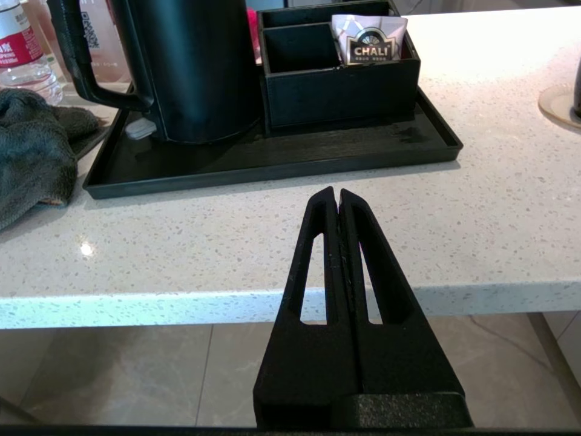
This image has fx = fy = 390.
What's the straight distance from the surface at (178, 102) over to the pale coaster near (557, 109)? I need it in metres.
Answer:
Around 0.411 metres
Find the distance between the pale coaster near (557, 109) and the camera. I need it in metres.
Answer:
Around 0.431 metres
Tell me how far into the scene the surface at (560, 358) sits, measured from the camera. I need it in metres.
Answer:
Around 1.027 metres
